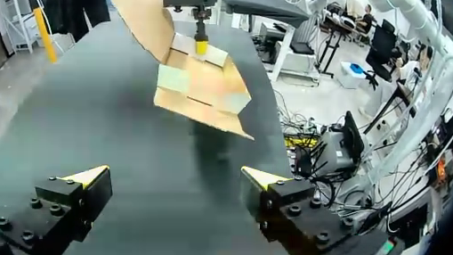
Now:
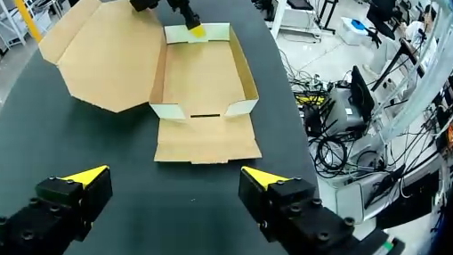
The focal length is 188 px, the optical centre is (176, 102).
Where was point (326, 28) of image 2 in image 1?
[325, 72]
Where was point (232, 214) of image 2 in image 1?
[224, 237]
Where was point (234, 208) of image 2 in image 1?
[226, 232]
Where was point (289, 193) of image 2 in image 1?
on the gripper
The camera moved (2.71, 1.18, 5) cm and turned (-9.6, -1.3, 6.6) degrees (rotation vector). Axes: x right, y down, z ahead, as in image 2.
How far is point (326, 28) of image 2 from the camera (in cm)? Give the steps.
Match in image 1: (325, 72)
Lens distortion: too large to triangulate
Depth ≈ 160.0 cm
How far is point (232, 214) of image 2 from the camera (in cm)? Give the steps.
Match in image 1: (224, 237)
Lens distortion: too large to triangulate
Depth ≈ 19.6 cm
